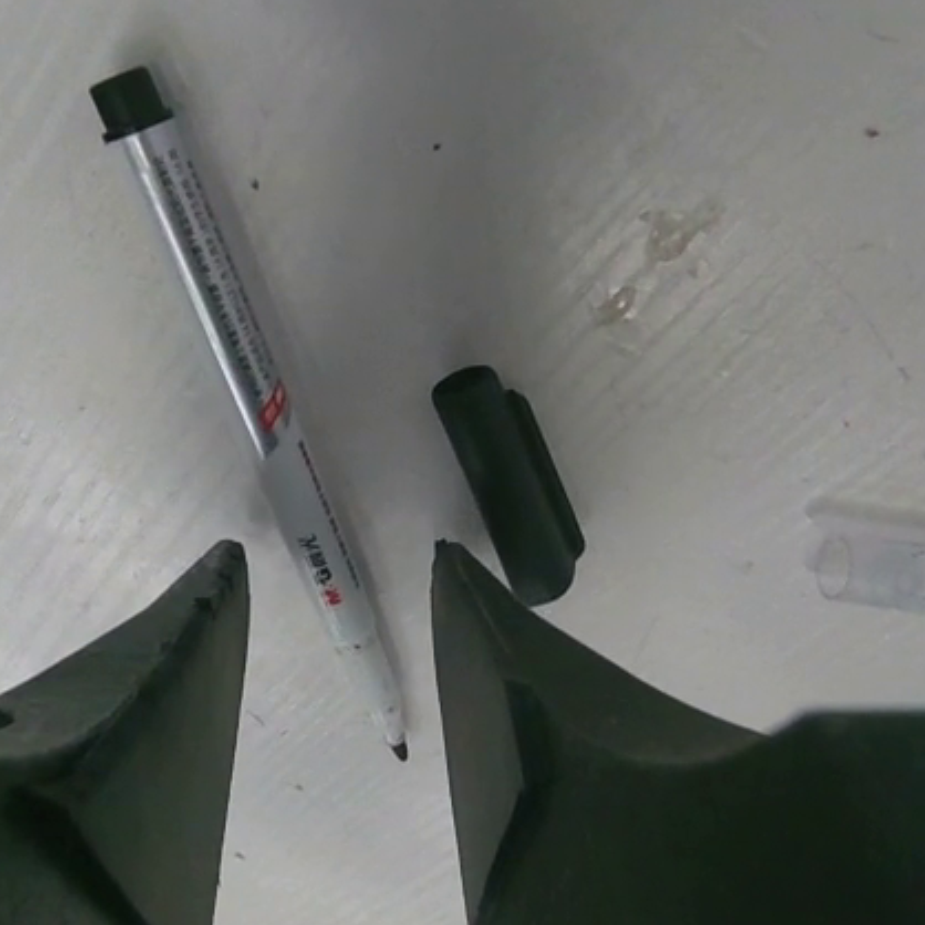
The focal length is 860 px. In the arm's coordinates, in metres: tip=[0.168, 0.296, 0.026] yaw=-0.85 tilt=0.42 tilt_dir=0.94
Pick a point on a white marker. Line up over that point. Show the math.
White marker: at (136, 118)
Going straight down, the gripper lands at: (342, 546)
Offset right in the picture ≈ -0.028 m
Offset up in the picture ≈ 0.071 m
Picture right, in the arm's axes = (cos(yaw), sin(yaw)) = (cos(-0.85), sin(-0.85)) = (0.660, -0.751)
Picture up, in the arm's axes = (-sin(yaw), cos(yaw)) = (0.751, 0.660)
Move = offset right · picture right + offset up · picture up = -0.028 · (0.660, -0.751) + 0.071 · (0.751, 0.660) = (0.035, 0.068) m
Target = tip + move = (0.168, 0.296) + (0.035, 0.068) = (0.203, 0.364) m
Length of the move = √(0.035² + 0.068²) = 0.076 m
Already lined up (within 0.02 m)? 0.076 ≥ 0.02, so no
